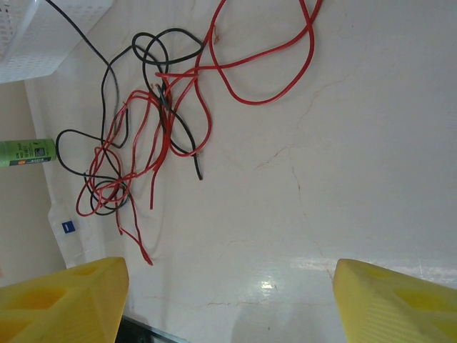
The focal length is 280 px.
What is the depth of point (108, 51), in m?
0.397
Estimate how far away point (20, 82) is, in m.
0.721
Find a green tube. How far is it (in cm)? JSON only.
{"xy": [25, 151], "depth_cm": 55.7}
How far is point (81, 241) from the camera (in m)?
0.585
